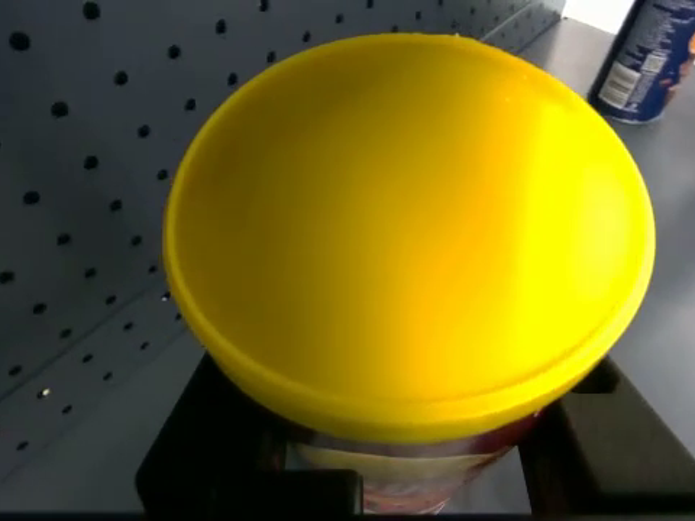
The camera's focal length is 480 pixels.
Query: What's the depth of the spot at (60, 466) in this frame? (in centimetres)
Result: 25.2 cm from the camera.
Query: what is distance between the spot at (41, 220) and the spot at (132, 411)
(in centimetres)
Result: I'd say 12.1 cm.
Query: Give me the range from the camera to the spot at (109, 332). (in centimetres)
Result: Roughly 26.0 cm.
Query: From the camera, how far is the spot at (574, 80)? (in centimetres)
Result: That's 43.7 cm.
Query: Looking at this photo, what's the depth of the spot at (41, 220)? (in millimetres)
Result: Close to 208 mm.
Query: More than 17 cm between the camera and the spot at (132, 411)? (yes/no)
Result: Yes
